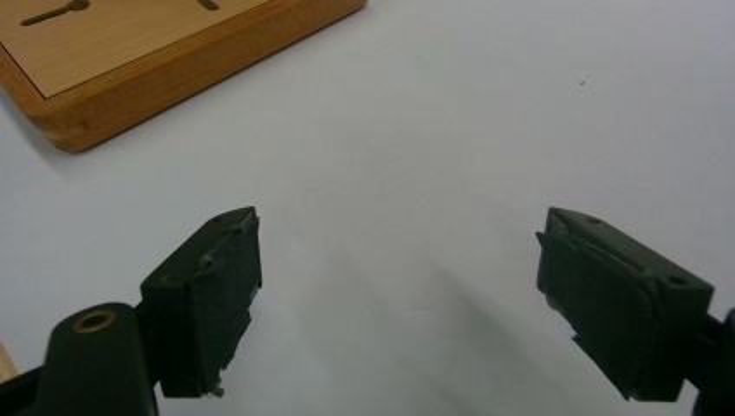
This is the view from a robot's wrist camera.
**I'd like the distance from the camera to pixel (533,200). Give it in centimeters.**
Around 14.8 cm

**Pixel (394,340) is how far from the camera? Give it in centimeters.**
Around 11.7 cm

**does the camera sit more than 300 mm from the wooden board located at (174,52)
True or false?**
False

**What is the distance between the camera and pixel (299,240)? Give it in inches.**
Around 5.3 in

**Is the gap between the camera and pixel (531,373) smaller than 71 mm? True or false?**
False

